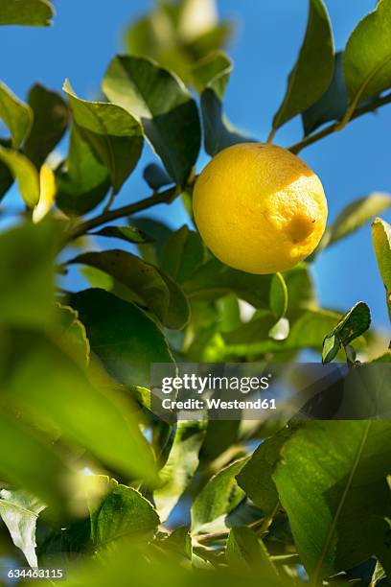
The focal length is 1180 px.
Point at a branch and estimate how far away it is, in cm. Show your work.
Position in the image: (124, 212)
Endpoints: (69, 233), (177, 191)
Apparent span = sqrt((177 - 69)^2 + (233 - 191)^2) = 116 px
Physical span ≈ 5.9 cm
Distance from the camera = focal length * physical span / apparent span = 1180 * 5.9 / 116 = 60.0 cm
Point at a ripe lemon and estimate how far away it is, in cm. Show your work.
Position in the image: (260, 207)
Endpoints: (203, 170), (315, 246)
Apparent span = sqrt((315 - 203)^2 + (246 - 170)^2) = 135 px
Physical span ≈ 6.2 cm
Distance from the camera = focal length * physical span / apparent span = 1180 * 6.2 / 135 = 54.2 cm
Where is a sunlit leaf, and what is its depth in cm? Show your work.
Position in the image: (157, 110)
Endpoints: (120, 56), (194, 164)
Apparent span = sqrt((194 - 120)^2 + (164 - 56)^2) = 131 px
Physical span ≈ 6.7 cm
Distance from the camera = focal length * physical span / apparent span = 1180 * 6.7 / 131 = 60.4 cm
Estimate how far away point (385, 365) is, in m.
0.448
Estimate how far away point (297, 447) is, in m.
0.439
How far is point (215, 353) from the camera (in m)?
0.675
